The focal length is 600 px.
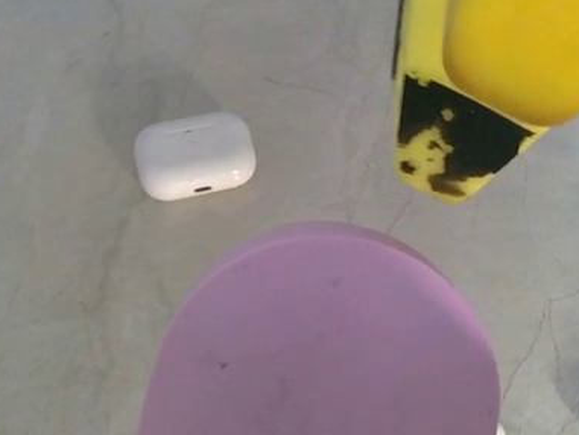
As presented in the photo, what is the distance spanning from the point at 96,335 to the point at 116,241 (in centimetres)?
5.1

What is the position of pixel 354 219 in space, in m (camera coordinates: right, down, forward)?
(0.032, 0.002, 0.297)

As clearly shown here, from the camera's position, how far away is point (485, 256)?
28.3 cm

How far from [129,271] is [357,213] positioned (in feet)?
0.375

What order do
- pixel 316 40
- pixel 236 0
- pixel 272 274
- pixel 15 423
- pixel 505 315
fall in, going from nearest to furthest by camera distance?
pixel 272 274
pixel 15 423
pixel 505 315
pixel 316 40
pixel 236 0

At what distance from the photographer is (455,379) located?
0.205 feet

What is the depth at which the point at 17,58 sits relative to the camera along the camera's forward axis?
1.230 ft

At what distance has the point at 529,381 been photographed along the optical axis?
246mm

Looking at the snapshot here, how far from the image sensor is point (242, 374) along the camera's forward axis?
6.2 cm

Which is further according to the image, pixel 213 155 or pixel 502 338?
pixel 213 155

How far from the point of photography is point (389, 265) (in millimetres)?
62

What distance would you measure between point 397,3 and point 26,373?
31.4cm

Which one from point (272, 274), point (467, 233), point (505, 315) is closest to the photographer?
point (272, 274)

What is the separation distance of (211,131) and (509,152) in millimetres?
211

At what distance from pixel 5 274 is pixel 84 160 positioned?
76 mm

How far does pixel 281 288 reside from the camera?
0.204 feet

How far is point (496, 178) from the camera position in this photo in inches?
12.28

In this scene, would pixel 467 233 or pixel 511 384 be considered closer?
pixel 511 384

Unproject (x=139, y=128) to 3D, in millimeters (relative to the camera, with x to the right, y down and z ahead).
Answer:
(-84, -49, 337)

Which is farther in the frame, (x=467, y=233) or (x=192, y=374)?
(x=467, y=233)

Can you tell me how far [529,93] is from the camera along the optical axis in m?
0.064

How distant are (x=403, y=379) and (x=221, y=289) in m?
0.021

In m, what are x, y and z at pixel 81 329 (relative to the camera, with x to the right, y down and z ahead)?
(-0.093, 0.050, 0.263)
